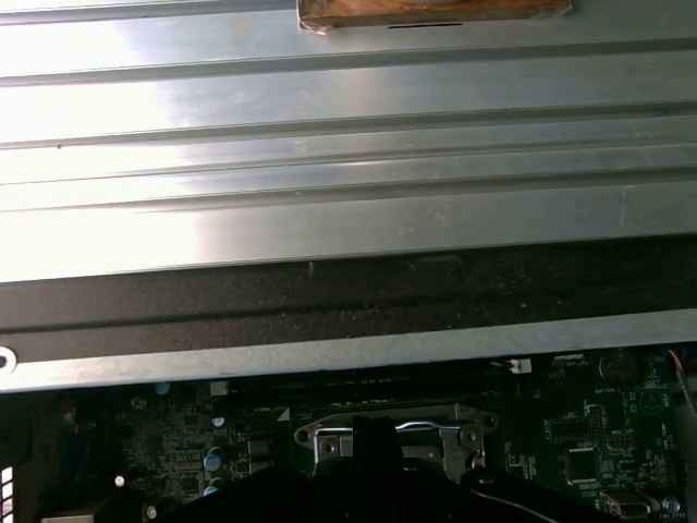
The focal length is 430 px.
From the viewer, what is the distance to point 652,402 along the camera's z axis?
0.717ft

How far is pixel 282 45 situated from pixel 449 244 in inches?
6.04

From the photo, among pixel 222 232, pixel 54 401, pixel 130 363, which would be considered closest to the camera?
pixel 130 363

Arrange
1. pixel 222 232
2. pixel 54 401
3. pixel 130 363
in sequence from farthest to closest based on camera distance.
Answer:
pixel 222 232 → pixel 54 401 → pixel 130 363

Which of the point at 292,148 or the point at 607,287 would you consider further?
the point at 292,148

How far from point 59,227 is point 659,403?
1.128 feet

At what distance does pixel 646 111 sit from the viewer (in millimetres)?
255

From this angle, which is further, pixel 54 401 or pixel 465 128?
pixel 465 128

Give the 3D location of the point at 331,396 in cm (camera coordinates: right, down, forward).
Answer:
(-0.9, 6.5, 21.6)

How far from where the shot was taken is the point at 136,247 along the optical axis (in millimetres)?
250

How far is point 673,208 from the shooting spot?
0.825 feet

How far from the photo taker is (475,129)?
0.253 metres

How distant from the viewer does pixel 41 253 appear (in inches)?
9.85

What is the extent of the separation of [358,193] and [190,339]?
0.191 metres

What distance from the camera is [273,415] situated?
0.708ft

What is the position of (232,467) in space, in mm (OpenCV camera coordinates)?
(-58, 100, 213)

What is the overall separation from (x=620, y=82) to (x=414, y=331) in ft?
0.875

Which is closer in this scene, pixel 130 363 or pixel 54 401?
pixel 130 363

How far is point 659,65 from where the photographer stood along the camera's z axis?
0.256 meters

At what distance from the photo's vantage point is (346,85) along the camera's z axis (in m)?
0.254

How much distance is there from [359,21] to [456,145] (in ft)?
0.302

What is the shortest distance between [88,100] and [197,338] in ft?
0.812

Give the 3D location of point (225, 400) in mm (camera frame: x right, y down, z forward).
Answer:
(-60, 65, 208)
